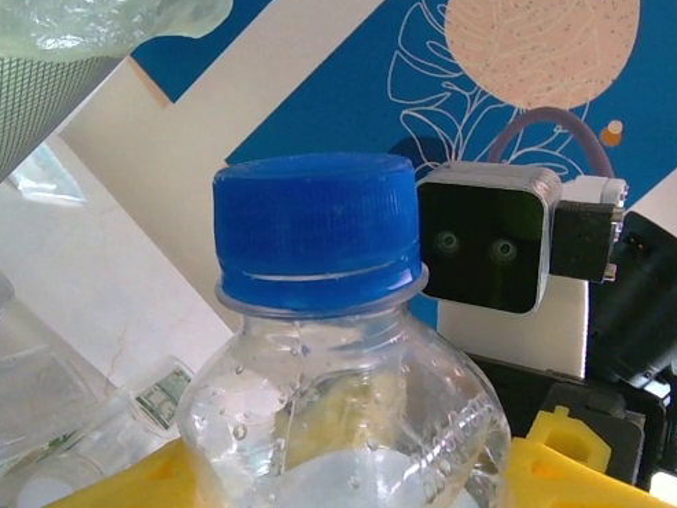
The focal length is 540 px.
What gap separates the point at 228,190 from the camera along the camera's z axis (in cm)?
7.3

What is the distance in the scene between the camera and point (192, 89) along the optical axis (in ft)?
2.53

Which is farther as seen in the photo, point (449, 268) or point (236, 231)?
point (449, 268)

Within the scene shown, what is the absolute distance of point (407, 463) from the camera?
0.07 meters

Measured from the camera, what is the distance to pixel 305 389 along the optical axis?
0.07 m

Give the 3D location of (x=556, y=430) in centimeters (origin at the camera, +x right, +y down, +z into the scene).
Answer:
(5.6, 4.5, 13.6)

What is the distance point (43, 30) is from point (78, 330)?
29.8 cm

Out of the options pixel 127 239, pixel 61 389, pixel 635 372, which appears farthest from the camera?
pixel 127 239

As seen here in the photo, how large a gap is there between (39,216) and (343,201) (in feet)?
1.83

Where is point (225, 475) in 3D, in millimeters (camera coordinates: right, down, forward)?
(-16, 32, 77)

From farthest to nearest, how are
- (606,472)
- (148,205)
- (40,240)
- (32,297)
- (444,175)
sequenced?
1. (148,205)
2. (40,240)
3. (32,297)
4. (444,175)
5. (606,472)

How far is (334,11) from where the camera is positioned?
0.73 meters

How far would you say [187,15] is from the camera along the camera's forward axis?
0.909 feet

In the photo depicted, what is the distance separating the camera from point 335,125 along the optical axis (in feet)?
2.41

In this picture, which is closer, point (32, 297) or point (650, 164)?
point (32, 297)

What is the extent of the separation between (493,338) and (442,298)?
2.7cm

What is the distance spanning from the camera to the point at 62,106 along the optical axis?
298 mm

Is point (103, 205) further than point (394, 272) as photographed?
Yes

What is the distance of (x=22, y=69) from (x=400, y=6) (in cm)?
56.8

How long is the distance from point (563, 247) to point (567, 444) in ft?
0.19

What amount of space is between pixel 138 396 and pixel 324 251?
0.34m

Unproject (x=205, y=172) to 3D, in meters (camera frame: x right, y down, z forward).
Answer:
(-0.188, -0.115, 0.770)

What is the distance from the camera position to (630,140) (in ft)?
2.19
